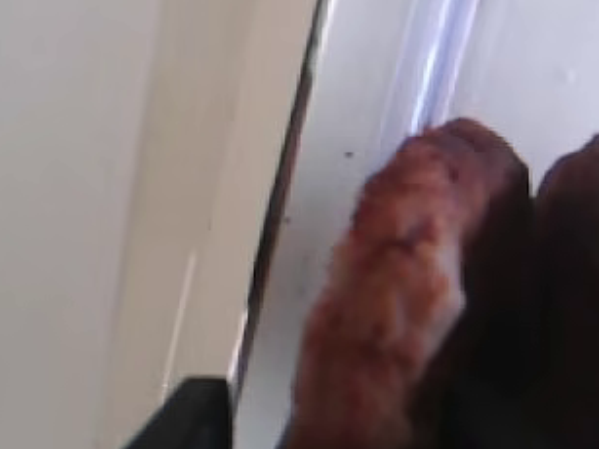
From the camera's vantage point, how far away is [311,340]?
106mm

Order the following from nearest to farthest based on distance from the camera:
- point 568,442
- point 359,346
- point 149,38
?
point 359,346 < point 568,442 < point 149,38

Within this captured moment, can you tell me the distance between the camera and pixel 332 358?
10.3 cm

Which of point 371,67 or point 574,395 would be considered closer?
point 574,395

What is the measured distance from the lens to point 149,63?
172 millimetres

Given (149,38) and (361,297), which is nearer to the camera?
(361,297)

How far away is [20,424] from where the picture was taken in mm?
189

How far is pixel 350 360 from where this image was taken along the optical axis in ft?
0.336

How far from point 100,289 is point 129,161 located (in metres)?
0.026

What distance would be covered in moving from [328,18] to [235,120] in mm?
25

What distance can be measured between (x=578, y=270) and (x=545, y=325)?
0.012m

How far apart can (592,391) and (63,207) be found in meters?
0.100

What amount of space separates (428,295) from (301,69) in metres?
0.082

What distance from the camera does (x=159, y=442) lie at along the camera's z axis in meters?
0.100

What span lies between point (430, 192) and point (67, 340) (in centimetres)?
9.9

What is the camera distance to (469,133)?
5.23 inches

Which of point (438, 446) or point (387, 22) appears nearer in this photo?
point (438, 446)

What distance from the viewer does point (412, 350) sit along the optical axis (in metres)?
0.103

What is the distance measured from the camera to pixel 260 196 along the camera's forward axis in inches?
7.07

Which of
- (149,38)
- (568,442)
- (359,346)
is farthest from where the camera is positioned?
(149,38)

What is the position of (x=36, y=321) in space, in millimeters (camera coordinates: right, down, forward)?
(-50, 18, 184)

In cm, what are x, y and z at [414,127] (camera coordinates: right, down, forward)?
(2.2, -1.8, 18.0)

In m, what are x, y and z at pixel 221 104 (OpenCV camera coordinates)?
(-0.014, -0.022, 0.175)
